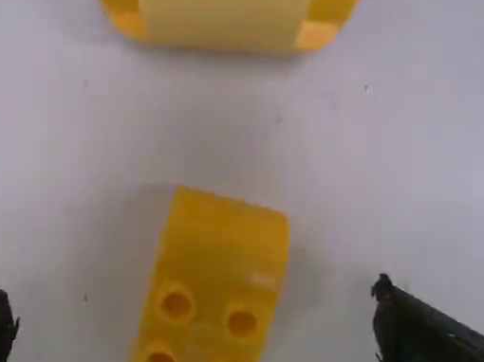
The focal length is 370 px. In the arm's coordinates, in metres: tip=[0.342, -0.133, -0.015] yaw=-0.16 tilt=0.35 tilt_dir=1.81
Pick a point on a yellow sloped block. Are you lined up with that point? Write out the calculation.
Yellow sloped block: pixel (213, 294)
Spot straight below the gripper: (194, 308)
Offset right in the picture ≈ 0.006 m
Offset up in the picture ≈ 0.009 m
Picture right, in the arm's axes = (cos(yaw), sin(yaw)) = (cos(-0.16), sin(-0.16)) = (0.987, -0.159)
Picture up, in the arm's axes = (-sin(yaw), cos(yaw)) = (0.159, 0.987)
Move = offset right × picture right + offset up × picture up = 0.006 × (0.987, -0.159) + 0.009 × (0.159, 0.987) = (0.007, 0.008) m
New position = tip + move = (0.342, -0.133) + (0.007, 0.008) = (0.349, -0.125) m
Length of the move = √(0.007² + 0.008²) = 0.011 m
Lined up (within 0.02 m)? 0.011 < 0.02, so yes
